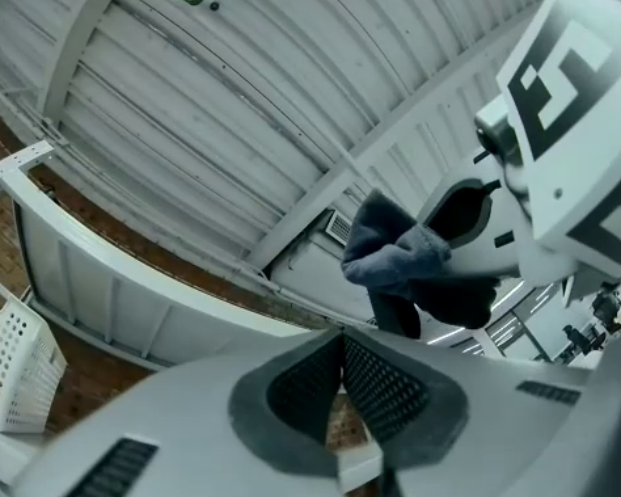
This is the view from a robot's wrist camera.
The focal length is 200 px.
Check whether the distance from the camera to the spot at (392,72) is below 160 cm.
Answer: Yep.
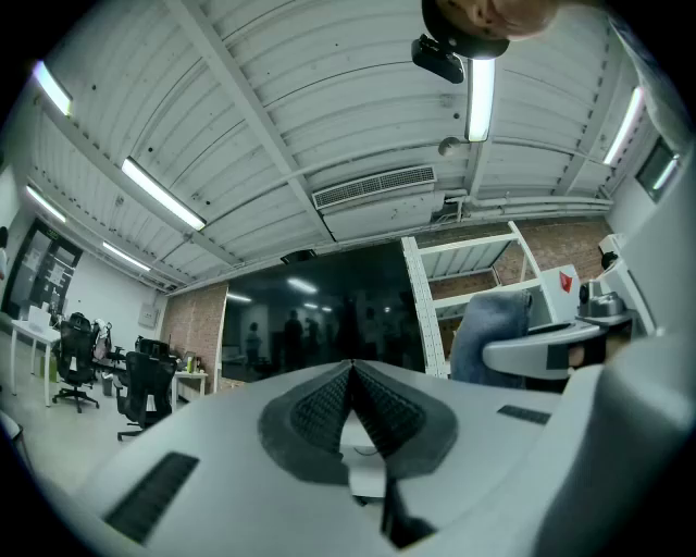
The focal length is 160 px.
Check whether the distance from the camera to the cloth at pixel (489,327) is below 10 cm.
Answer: Nope.
